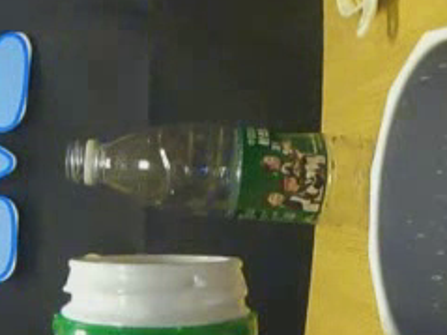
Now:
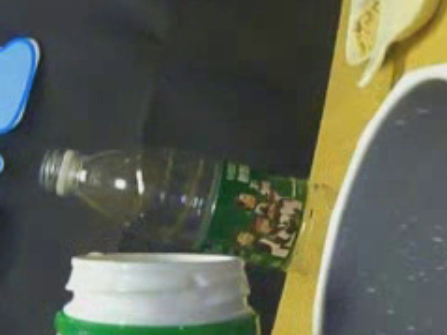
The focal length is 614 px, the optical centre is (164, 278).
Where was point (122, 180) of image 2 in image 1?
[146, 161]
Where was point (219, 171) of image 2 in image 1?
[239, 137]
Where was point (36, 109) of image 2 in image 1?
[37, 102]
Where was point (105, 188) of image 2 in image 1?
[131, 170]
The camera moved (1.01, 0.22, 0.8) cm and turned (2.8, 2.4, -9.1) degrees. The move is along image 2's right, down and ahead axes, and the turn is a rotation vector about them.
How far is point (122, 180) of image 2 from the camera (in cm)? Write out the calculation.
Same point in image 1: (146, 161)
Lens distortion: too large to triangulate
Estimated depth ~ 35.1 cm
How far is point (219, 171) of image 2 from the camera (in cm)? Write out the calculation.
Same point in image 1: (239, 137)
Lens distortion: too large to triangulate
Estimated depth ~ 34.5 cm
